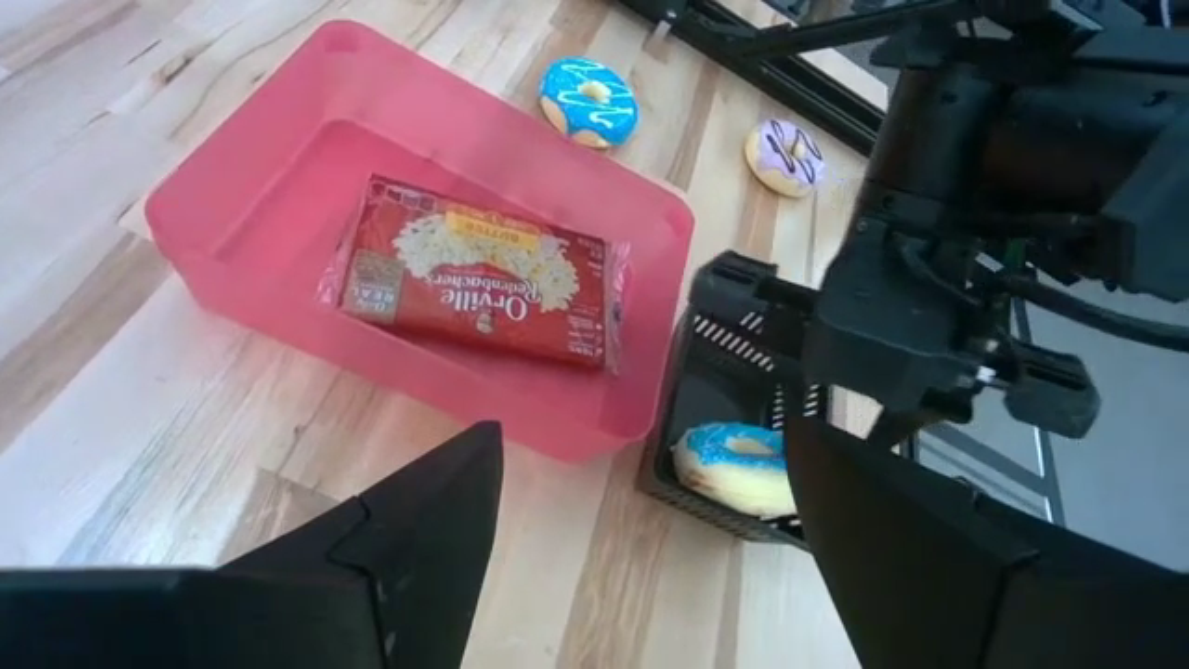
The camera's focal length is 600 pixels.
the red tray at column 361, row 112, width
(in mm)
254 millimetres, roughly.
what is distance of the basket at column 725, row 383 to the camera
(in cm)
43.6 centimetres from the camera.
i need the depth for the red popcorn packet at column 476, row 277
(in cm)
Roughly 36.8 centimetres from the viewpoint.
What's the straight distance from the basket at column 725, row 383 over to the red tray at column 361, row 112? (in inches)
About 12.3 inches, straight-line.
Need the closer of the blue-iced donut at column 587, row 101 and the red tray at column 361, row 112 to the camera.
The red tray is in front.
